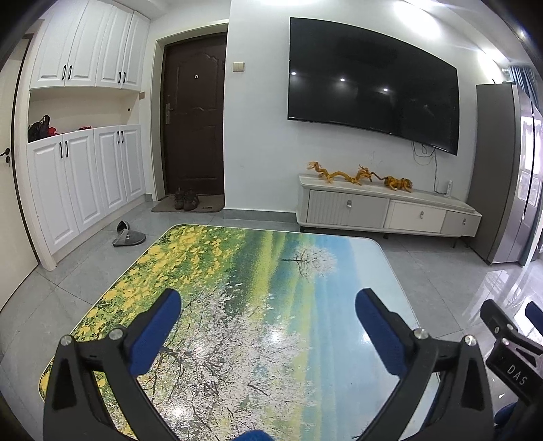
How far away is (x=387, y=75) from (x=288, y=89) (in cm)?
77.9

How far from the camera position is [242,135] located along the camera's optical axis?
1.455m

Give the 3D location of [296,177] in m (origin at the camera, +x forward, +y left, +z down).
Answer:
(1.553, -0.212, -0.395)

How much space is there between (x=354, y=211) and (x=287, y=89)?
0.995 meters

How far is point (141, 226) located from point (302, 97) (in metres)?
1.659

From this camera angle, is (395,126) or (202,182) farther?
(202,182)

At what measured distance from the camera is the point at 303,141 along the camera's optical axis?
142.9cm

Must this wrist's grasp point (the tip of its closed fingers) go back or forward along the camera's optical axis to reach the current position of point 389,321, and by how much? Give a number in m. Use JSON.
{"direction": "back", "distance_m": 0.057}

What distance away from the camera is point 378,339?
7.5cm

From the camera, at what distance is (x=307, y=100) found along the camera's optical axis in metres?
1.223

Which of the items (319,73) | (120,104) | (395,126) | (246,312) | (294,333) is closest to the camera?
(294,333)

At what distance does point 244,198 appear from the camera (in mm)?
1685

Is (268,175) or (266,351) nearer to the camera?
(266,351)

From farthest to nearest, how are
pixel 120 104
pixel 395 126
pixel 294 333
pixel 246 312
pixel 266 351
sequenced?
pixel 120 104 → pixel 395 126 → pixel 246 312 → pixel 294 333 → pixel 266 351

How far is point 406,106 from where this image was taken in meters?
1.127

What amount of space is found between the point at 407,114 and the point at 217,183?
2018 mm

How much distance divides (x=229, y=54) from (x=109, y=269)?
1770mm

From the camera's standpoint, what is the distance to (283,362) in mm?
229

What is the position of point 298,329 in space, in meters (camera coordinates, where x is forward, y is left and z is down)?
(0.281, -0.044, 0.148)

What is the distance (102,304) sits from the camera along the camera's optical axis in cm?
27.6

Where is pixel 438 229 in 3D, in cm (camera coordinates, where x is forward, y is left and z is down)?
(130.2, -140.7, 0.5)

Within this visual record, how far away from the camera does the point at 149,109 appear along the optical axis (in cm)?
172.4

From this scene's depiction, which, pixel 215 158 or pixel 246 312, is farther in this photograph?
pixel 215 158

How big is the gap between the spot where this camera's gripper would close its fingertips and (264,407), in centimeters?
17.1

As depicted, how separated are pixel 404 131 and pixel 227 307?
168.2 centimetres

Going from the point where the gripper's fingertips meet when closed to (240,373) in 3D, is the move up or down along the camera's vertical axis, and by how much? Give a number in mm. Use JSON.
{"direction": "down", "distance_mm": 145}

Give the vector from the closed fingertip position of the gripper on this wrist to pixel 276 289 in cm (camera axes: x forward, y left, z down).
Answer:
(22.9, -1.3, 7.4)
